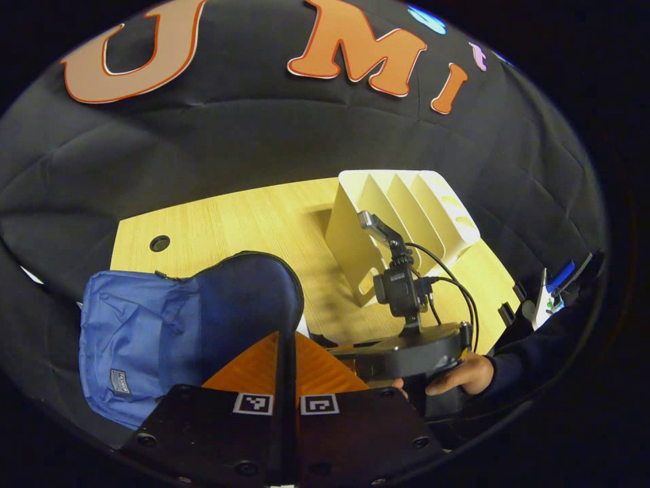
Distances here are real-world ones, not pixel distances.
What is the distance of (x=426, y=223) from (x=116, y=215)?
0.782m

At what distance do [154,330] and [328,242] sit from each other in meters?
0.424

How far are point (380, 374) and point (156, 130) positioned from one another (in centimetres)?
55.8

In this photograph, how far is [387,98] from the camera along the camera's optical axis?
0.453 metres

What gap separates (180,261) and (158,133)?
337mm

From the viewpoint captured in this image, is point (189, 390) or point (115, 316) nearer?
point (189, 390)

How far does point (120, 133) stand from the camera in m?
0.229

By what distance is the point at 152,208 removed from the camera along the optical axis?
1.493 ft

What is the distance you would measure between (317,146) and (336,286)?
16.63 inches

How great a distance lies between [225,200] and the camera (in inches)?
22.21

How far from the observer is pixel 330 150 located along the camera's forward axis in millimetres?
585

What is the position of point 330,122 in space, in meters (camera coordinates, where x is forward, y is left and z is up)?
(0.486, -0.033, 0.358)

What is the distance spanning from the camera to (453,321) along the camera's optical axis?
461mm

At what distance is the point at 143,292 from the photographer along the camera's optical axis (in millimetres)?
232

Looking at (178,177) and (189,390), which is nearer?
(189,390)

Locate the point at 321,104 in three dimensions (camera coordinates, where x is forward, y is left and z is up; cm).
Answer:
(41.7, -1.3, 37.6)

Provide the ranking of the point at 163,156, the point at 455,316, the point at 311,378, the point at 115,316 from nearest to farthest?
the point at 311,378 → the point at 115,316 → the point at 163,156 → the point at 455,316

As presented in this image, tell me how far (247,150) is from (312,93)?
226 mm

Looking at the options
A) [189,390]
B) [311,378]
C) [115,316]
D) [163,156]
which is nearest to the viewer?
[189,390]

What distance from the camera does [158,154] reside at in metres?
0.335

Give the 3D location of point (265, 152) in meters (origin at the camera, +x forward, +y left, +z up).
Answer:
(0.496, 0.142, 0.268)

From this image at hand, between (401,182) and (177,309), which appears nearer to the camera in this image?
(177,309)

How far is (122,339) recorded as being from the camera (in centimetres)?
17.2
